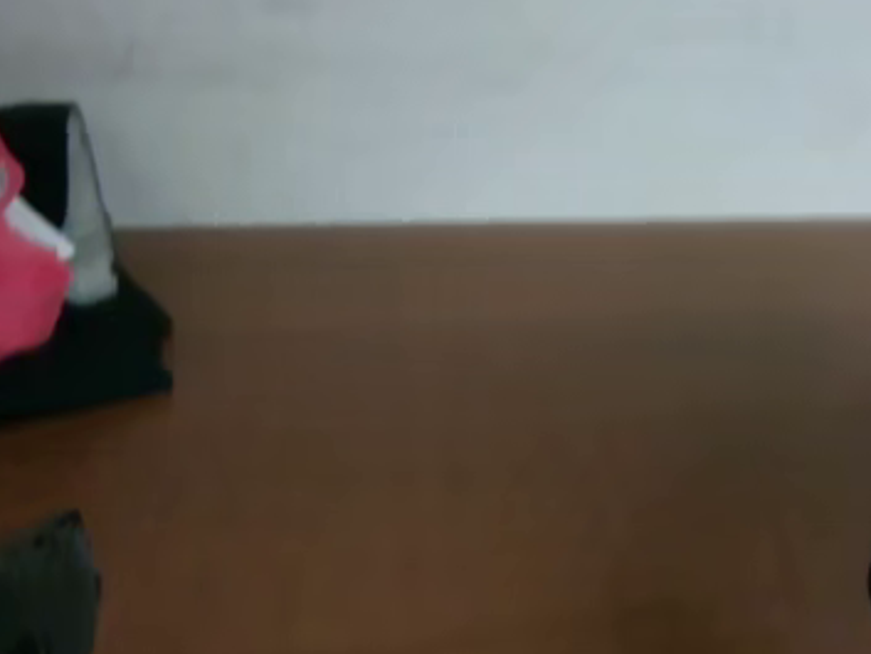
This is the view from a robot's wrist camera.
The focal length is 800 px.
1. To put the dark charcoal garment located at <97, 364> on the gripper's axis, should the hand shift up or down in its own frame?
down
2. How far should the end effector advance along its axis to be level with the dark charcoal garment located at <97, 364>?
28.3 centimetres
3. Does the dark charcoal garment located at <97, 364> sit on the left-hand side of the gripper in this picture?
yes
